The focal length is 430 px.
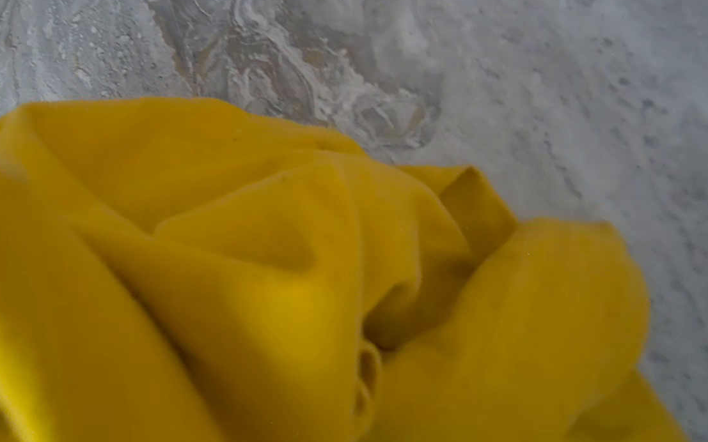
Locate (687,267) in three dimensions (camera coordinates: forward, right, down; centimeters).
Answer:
(13.8, 7.8, 1.0)

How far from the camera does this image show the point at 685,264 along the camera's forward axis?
138mm

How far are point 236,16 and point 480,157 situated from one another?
4.14 inches

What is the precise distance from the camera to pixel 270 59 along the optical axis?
0.16m

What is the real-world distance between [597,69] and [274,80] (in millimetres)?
98

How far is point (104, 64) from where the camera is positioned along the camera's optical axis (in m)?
0.18

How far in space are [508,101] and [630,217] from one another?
0.04 m

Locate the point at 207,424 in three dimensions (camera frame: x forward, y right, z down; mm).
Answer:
(59, -21, 27)

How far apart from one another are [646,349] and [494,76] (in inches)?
3.07

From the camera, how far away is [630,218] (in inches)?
5.52

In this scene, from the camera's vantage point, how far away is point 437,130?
0.15 metres

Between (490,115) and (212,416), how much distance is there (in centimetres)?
11.9

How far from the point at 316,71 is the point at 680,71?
99 mm

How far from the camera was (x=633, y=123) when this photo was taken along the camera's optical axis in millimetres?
142

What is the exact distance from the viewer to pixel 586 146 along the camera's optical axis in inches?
5.64

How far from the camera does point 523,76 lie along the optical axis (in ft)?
0.48

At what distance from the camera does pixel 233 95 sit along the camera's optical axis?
0.16 m

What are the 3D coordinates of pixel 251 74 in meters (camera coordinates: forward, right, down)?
(0.163, -0.041, -0.054)
